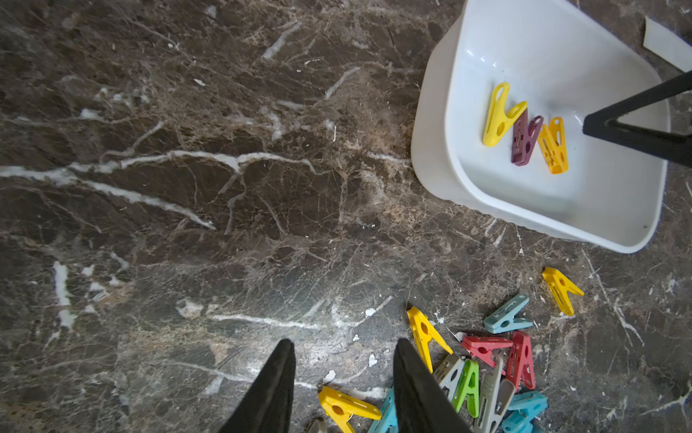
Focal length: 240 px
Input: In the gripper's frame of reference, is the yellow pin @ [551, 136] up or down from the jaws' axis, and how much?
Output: 0.044 m up.
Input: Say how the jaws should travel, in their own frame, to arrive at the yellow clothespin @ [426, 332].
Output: 0.074 m to the right / 0.094 m down / 0.085 m forward.
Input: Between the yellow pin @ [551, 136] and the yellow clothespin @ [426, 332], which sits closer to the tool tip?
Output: The yellow clothespin.
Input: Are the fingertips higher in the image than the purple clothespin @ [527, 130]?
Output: No.
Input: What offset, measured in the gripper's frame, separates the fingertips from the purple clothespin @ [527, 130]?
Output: 0.186 m to the right / 0.051 m up / 0.191 m forward.
